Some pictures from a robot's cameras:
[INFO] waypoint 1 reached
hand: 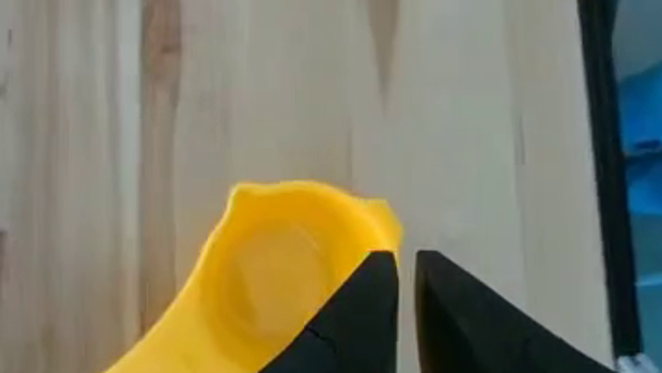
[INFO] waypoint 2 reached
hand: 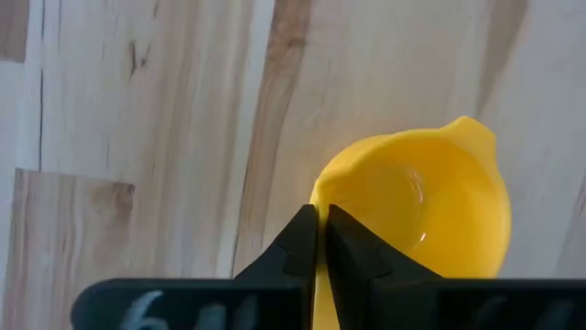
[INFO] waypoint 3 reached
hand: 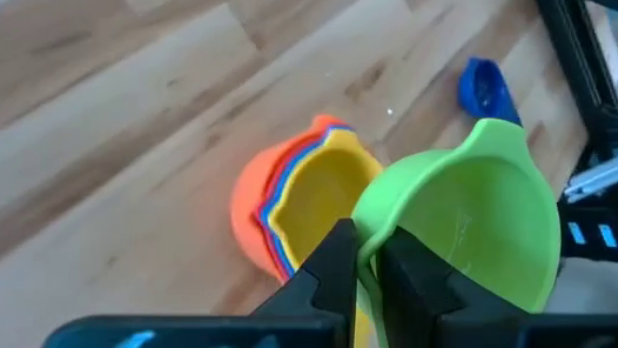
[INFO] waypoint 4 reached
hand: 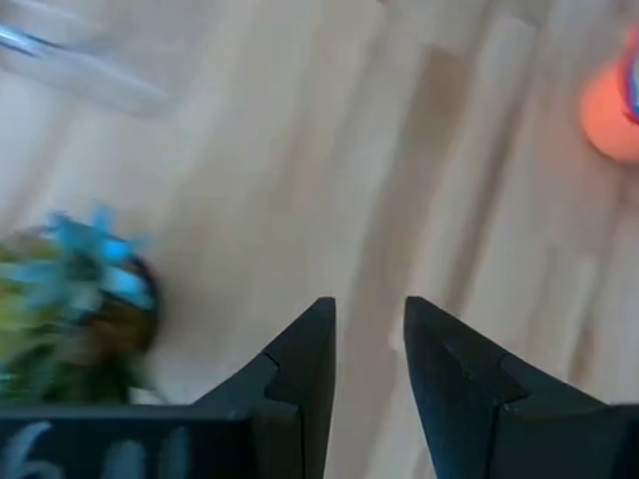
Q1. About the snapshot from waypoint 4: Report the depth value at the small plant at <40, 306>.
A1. The distance between the lens and the small plant at <40, 306> is 0.198 meters.

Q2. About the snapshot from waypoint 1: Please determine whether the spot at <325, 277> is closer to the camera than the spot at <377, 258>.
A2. No

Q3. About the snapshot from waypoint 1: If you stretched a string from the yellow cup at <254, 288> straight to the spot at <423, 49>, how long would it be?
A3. The direct distance between the yellow cup at <254, 288> and the spot at <423, 49> works out to 0.138 meters.

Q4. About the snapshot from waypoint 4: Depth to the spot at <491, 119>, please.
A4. From where the picture was taken, the spot at <491, 119> is about 0.329 meters away.

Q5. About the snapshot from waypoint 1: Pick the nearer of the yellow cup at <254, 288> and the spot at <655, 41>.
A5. Depth-wise, of the yellow cup at <254, 288> and the spot at <655, 41>, the nearer is the yellow cup at <254, 288>.

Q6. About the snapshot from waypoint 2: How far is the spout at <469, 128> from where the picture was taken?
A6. In camera coordinates, the spout at <469, 128> has a depth of 0.104 meters.

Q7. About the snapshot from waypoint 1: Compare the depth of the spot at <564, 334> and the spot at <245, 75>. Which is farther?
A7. From the camera's viewpoint, the farther of the spot at <564, 334> and the spot at <245, 75> is the spot at <564, 334>.

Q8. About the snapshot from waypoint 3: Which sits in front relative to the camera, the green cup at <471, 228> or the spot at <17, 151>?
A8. Between the green cup at <471, 228> and the spot at <17, 151>, the one more in the foreground is the green cup at <471, 228>.

